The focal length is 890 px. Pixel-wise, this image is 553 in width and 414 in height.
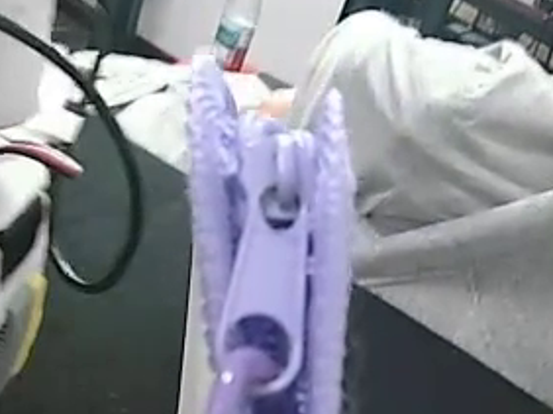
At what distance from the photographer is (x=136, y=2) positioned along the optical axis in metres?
2.423

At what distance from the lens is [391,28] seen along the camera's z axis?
2.047ft

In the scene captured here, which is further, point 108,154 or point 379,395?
point 108,154

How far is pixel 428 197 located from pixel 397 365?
0.426 ft

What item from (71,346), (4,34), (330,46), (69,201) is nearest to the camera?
(4,34)

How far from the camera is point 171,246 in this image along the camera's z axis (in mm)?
528

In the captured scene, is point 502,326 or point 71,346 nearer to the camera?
point 71,346

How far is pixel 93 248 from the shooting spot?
19.69 inches

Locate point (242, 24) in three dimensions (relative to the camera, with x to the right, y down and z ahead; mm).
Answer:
(-53, -290, 1466)

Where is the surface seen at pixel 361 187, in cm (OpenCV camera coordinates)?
(5.9, -1.4, 61.1)

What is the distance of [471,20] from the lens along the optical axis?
1232 mm

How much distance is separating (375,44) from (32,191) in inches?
13.98

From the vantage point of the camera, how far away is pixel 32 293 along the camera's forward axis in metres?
0.323

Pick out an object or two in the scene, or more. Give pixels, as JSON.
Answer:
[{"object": "purple pouch", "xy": [267, 287]}]

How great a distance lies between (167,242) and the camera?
52.9 cm

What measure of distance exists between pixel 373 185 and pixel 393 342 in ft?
0.424

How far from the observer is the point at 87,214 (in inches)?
20.71

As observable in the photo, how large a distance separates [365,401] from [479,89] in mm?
212
